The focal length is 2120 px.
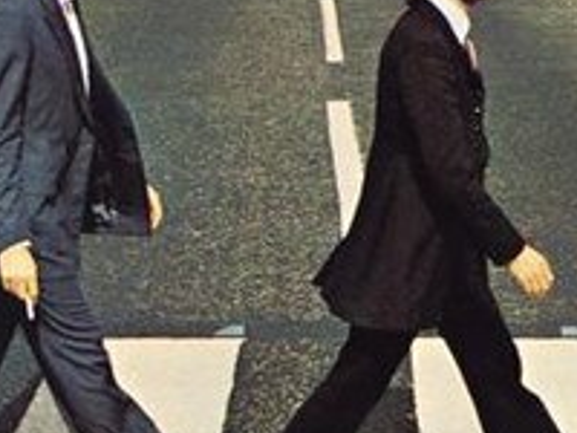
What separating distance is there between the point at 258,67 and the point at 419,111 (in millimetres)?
10933

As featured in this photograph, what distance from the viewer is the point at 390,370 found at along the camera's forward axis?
226 inches

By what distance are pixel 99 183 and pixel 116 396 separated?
1.97ft

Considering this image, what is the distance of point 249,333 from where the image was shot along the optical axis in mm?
8324

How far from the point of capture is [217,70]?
16.2 metres

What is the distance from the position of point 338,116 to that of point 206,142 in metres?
1.32

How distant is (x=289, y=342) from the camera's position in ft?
26.9

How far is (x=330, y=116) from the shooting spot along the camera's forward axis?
13894mm

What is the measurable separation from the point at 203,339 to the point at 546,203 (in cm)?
331

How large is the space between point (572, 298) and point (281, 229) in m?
1.85

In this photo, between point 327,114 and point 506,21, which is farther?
point 506,21

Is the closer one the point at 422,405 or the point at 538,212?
the point at 422,405

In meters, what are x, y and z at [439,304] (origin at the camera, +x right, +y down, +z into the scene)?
(0.40, 0.23, 5.57)

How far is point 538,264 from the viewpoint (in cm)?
545

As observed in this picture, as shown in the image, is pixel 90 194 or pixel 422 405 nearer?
pixel 90 194

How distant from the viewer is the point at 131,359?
7921mm

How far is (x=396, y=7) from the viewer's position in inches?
813

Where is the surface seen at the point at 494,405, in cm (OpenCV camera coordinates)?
(56, 52, 581)

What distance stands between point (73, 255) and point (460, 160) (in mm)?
1121

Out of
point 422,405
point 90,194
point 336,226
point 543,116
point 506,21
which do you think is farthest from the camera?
point 506,21

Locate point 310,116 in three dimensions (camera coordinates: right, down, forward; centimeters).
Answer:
(14, -65, 1389)

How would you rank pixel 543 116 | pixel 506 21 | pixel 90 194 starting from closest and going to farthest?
pixel 90 194 < pixel 543 116 < pixel 506 21

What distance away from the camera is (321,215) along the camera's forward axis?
10.7 metres
